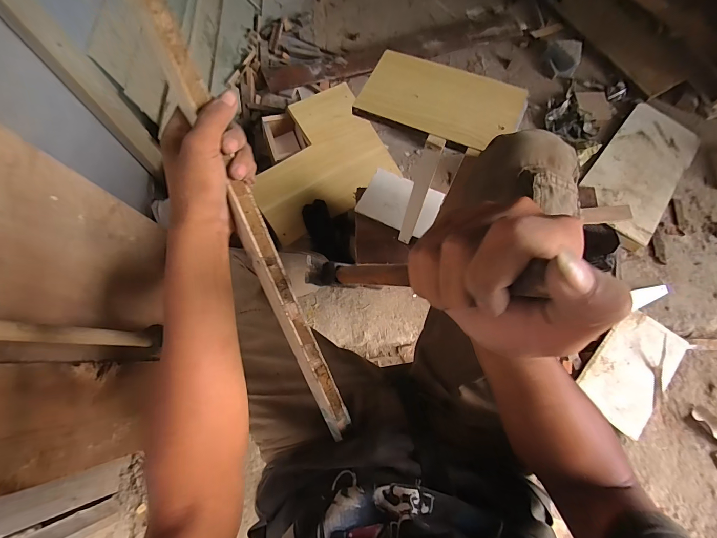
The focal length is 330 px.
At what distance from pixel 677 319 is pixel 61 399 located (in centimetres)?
152.3

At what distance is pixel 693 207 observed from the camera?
110.9 cm

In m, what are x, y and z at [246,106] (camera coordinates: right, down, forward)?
(-0.409, -0.589, 1.190)

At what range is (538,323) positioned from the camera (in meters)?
0.153

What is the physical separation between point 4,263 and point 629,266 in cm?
151.2

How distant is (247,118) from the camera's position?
1176 mm

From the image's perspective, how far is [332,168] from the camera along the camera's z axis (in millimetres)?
1039

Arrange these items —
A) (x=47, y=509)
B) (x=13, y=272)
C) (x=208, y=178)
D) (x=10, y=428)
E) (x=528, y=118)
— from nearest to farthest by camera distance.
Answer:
(x=208, y=178) → (x=10, y=428) → (x=13, y=272) → (x=47, y=509) → (x=528, y=118)

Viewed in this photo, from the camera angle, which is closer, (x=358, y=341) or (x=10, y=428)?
(x=10, y=428)

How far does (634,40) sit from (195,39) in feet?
5.440

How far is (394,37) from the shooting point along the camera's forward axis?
134.1 centimetres

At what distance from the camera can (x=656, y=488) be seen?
0.879m

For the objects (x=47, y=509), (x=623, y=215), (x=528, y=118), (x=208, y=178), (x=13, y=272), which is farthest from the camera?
(x=528, y=118)

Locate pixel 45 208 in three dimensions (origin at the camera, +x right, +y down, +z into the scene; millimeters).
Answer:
(-564, -108, 589)

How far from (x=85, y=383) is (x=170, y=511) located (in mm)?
470

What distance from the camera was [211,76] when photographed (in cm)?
112.9

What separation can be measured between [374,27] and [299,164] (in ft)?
2.682

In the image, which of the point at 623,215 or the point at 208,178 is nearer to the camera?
the point at 208,178

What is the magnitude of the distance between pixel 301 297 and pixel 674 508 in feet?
3.771

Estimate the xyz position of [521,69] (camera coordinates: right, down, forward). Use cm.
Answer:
(64.6, -79.0, 129.6)

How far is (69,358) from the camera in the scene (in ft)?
2.000

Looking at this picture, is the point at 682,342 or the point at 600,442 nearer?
the point at 600,442

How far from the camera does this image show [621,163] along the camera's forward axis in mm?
1137
